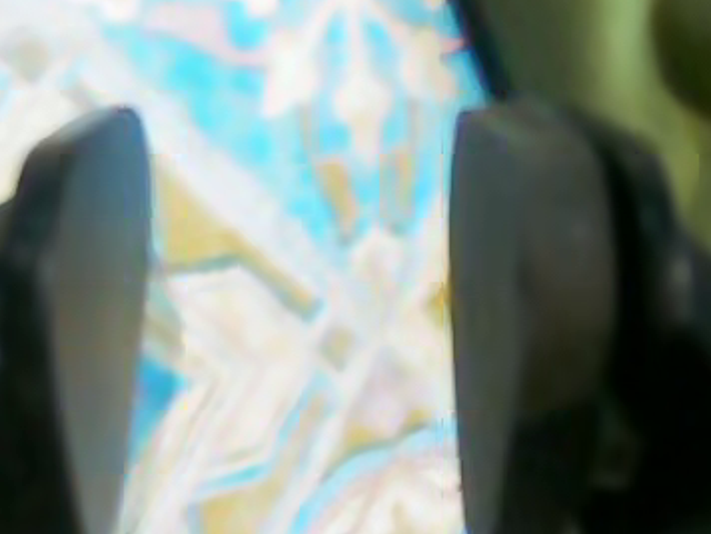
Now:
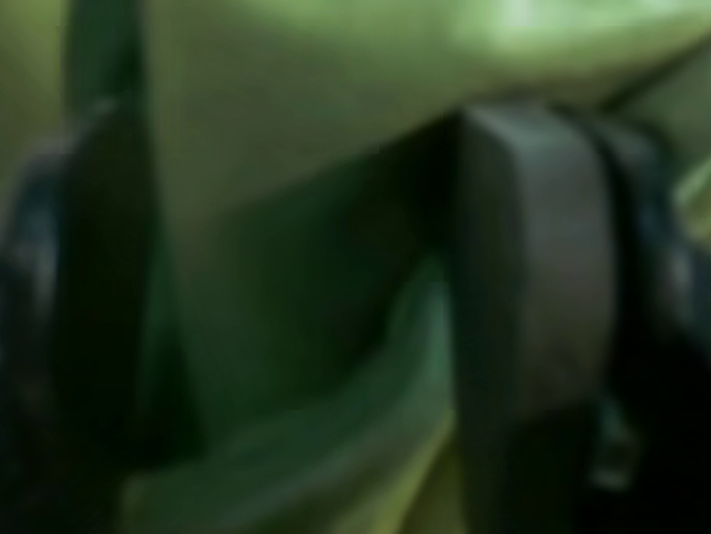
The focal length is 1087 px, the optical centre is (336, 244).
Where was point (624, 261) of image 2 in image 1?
on the gripper
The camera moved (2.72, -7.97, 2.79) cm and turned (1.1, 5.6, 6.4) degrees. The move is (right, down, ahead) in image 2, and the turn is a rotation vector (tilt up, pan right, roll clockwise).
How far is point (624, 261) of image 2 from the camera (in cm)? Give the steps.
Same point in image 1: it moves with the camera, so can't triangulate
Estimated depth ≈ 8.8 cm
